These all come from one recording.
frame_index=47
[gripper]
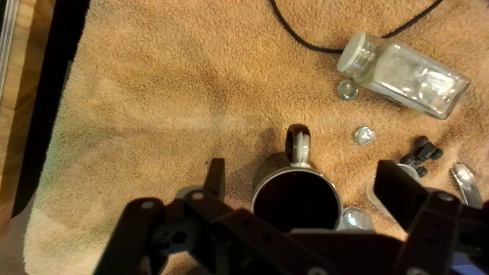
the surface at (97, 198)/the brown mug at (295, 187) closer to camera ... brown mug at (295, 187)
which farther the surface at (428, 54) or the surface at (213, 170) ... surface at (428, 54)
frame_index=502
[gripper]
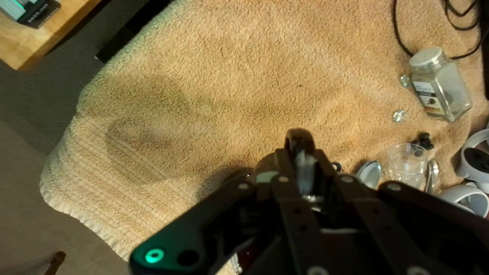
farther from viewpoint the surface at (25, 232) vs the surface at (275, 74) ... surface at (25, 232)
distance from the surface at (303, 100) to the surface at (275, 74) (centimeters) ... 5.1
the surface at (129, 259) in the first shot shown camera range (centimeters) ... 8.1
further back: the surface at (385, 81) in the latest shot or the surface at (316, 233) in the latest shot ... surface at (385, 81) in the latest shot
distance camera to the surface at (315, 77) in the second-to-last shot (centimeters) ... 27.8
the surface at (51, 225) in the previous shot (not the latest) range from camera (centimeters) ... 32.6
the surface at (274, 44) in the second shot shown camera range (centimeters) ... 33.9
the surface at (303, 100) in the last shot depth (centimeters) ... 36.5
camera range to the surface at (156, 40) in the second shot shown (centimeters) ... 31.2
